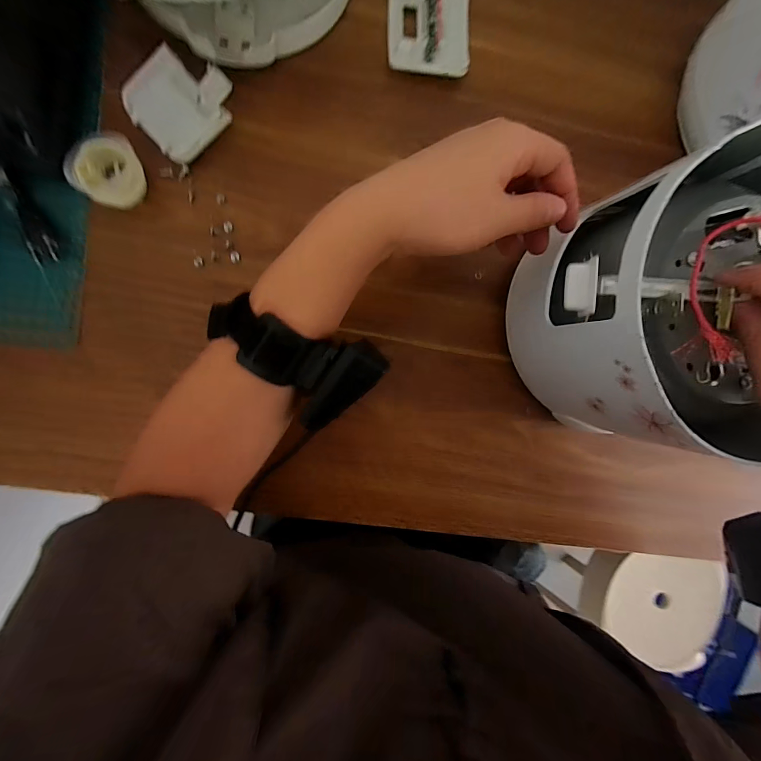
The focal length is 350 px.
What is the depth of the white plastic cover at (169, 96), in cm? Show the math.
Endpoints: (144, 62), (217, 137)
Physical size ≈ 8.8 cm
Size in the image = √((217 - 144)² + (137 - 62)²) = 105 px
Depth = focal length × physical size / size in the image = 350 × 8.8 / 105 = 29.3 cm
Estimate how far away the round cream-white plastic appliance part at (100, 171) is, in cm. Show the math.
Endpoints: (63, 171), (144, 171)
Physical size ≈ 6.6 cm
Size in the image = 144 - 63 = 81 px
Depth = focal length × physical size / size in the image = 350 × 6.6 / 81 = 28.5 cm
